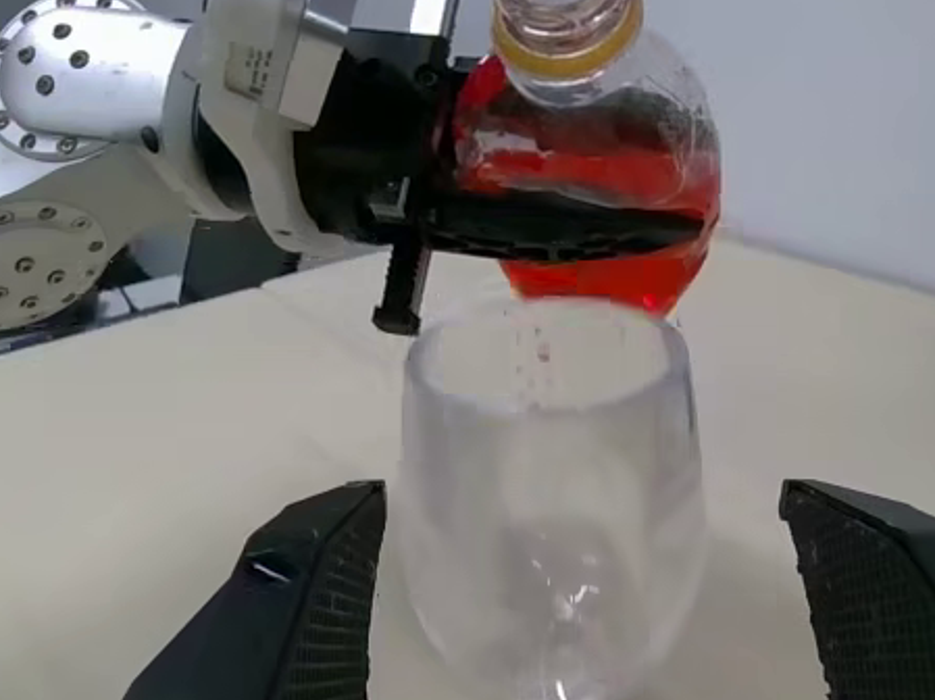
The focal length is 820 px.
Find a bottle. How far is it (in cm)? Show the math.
Pixel: (586, 109)
Edges: (455, 120), (711, 120)
Size in pixels = 711 - 455 = 256 px
True size: about 6.4 cm
Depth = focal length * true size / size in pixels = 820 * 6.4 / 256 = 20.5 cm
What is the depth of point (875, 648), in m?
0.079
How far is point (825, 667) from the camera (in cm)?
9.3
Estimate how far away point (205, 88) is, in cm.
18.3
